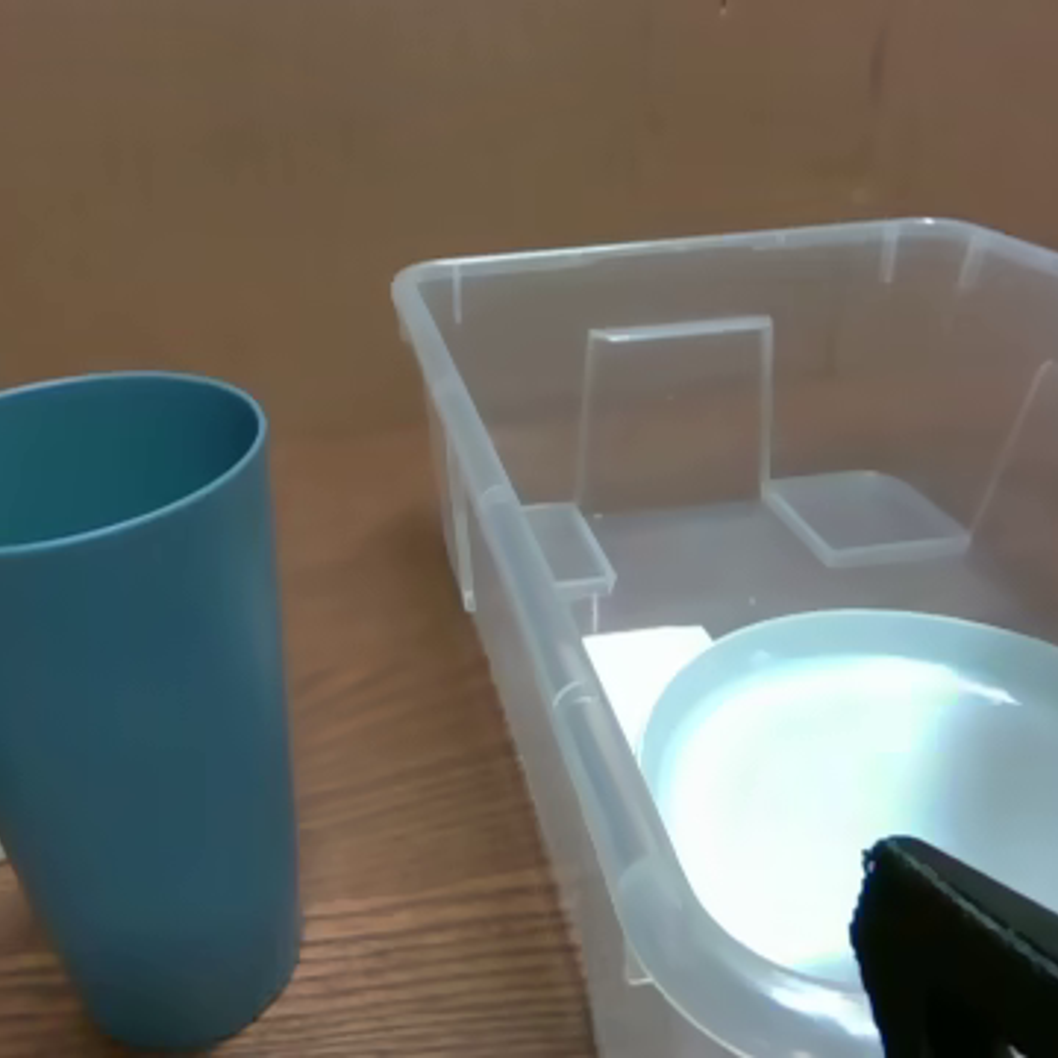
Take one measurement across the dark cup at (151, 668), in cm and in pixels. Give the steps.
Actual size ≈ 17.5 cm
Edges: (17, 392), (295, 963)
Size in pixels = √((295 − 17)² + (963 − 392)²) = 635 px
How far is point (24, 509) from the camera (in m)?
0.249
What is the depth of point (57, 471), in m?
0.250
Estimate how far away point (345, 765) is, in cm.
35.5
